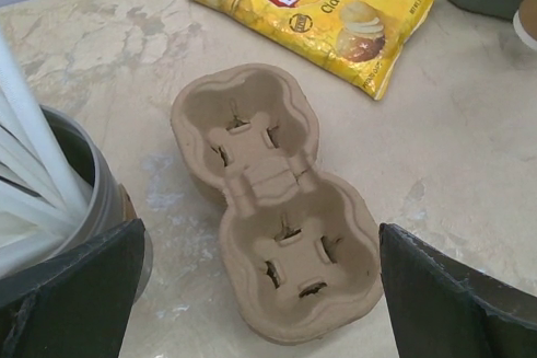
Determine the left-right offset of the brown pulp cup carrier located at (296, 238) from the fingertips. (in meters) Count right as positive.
0.019
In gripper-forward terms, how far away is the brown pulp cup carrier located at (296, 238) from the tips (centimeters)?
9.5
